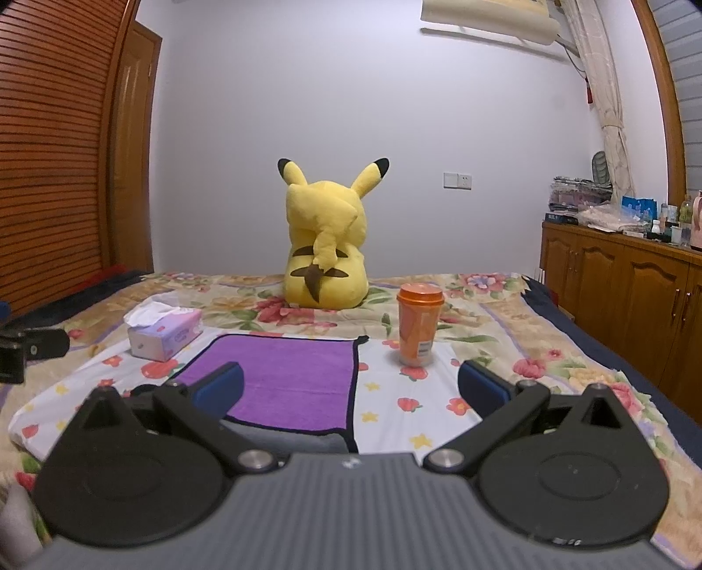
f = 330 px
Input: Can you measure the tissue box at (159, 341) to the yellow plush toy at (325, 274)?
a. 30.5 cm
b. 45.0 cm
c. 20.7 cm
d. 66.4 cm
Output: b
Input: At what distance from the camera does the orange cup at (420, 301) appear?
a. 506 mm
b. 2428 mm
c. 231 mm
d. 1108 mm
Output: a
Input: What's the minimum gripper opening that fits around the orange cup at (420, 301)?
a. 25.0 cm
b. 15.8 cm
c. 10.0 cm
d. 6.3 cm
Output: d
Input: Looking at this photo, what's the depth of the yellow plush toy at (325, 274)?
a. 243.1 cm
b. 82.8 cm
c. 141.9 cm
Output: b
